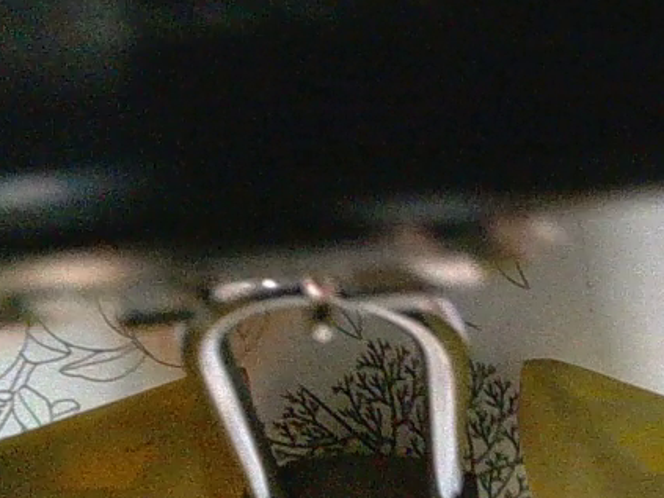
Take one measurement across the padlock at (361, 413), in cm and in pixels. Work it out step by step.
True size ≈ 3.6 cm
Edge pixels: (221, 419), (465, 410)
Size in pixels = √((465 - 221)² + (419 - 410)²) = 244 px
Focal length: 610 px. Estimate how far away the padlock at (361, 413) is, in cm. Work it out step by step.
Distance from the camera = focal length × true size / size in pixels = 610 × 3.6 / 244 = 9.0 cm
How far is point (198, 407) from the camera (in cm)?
8.0
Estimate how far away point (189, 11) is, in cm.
10.2
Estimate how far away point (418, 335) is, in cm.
9.4
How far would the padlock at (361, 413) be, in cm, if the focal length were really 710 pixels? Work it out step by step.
Distance from the camera = focal length × true size / size in pixels = 710 × 3.6 / 244 = 10.5 cm
